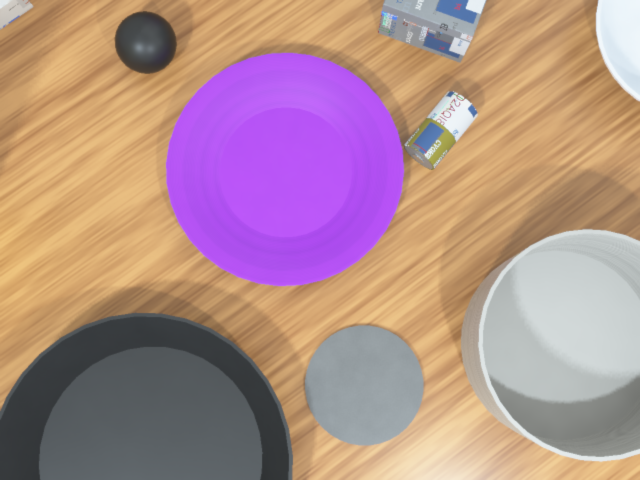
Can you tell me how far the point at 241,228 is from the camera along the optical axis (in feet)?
2.363

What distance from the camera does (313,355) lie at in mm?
708

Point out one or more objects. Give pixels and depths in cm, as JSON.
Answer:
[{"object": "plate", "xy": [284, 169], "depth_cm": 72.9}, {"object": "battery", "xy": [441, 130], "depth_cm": 70.4}]

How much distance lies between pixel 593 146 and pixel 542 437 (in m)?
0.255

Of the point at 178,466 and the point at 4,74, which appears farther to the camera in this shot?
the point at 4,74

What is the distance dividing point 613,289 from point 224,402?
1.128ft

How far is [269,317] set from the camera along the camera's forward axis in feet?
2.350

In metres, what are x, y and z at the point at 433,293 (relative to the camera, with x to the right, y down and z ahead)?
(0.097, 0.046, 0.719)

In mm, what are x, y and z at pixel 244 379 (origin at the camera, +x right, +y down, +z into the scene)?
(-62, 115, 688)

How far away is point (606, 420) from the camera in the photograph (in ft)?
2.299

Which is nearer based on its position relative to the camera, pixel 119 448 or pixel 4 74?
pixel 119 448

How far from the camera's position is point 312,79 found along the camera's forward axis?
0.728 metres

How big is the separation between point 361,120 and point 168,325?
23.9cm

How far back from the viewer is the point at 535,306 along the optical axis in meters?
0.713

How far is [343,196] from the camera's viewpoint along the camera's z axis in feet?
2.381

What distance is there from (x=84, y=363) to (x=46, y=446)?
7.6cm

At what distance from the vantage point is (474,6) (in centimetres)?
68.5
